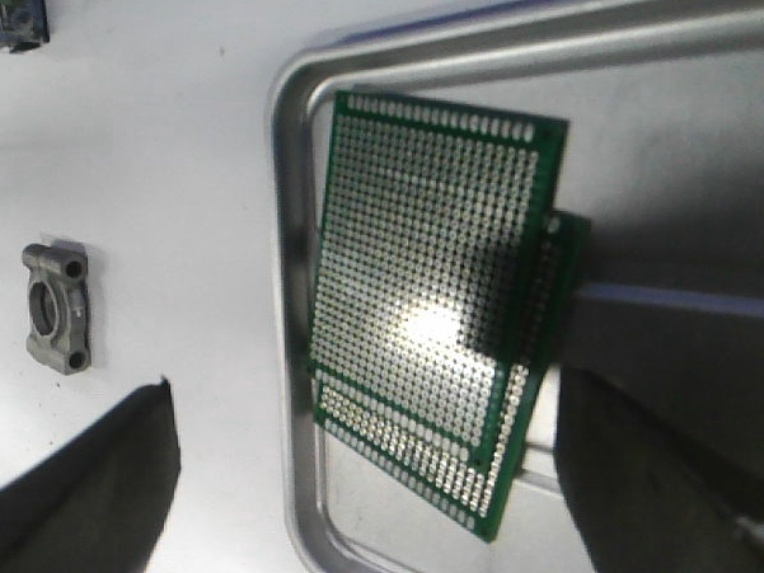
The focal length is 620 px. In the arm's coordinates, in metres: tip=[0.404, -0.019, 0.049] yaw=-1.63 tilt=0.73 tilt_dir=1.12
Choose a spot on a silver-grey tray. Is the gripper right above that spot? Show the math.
Silver-grey tray: pixel (650, 61)
Spot straight below the gripper: (472, 376)
Error right in the picture ≈ 0.037 m
Error up in the picture ≈ 0.064 m
Picture right, in the arm's axes = (cos(yaw), sin(yaw)) = (cos(-1.63), sin(-1.63)) = (-0.059, -0.998)
Picture up, in the arm's axes = (-sin(yaw), cos(yaw)) = (0.998, -0.059)
Move = error right × picture right + error up × picture up = 0.037 × (-0.059, -0.998) + 0.064 × (0.998, -0.059) = (0.062, -0.041) m
Goal = tip + move = (0.404, -0.019) + (0.062, -0.041) = (0.466, -0.060) m
Length of the move = √(0.062² + (-0.041)²) = 0.074 m
Lined up (within 0.02 m)? 0.074 ≥ 0.02, so no
